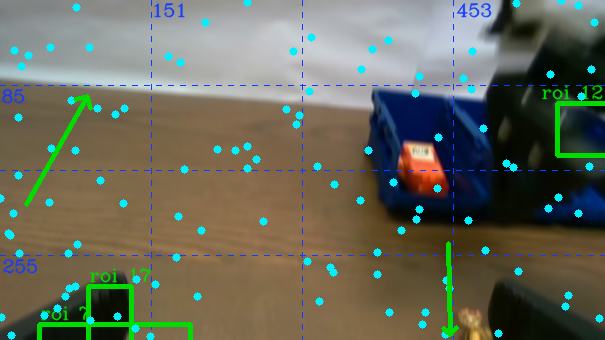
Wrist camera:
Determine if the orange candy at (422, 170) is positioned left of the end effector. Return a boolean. false
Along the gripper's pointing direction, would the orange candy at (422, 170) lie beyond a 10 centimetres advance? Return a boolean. true
